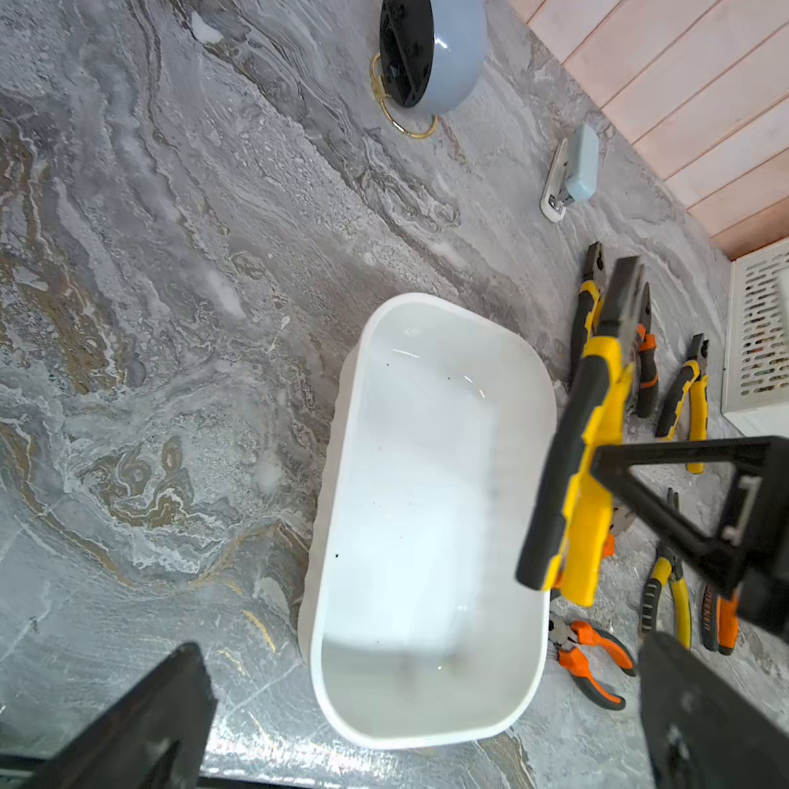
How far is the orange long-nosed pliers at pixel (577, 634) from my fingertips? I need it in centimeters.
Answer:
Around 32.8 centimeters
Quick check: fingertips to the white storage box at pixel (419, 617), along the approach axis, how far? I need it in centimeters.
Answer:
Around 15.3 centimeters
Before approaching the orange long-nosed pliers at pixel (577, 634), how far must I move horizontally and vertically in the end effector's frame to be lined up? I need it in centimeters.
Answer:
12.8 centimeters to the right, then 23.9 centimeters down
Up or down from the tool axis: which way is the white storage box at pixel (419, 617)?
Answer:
Down
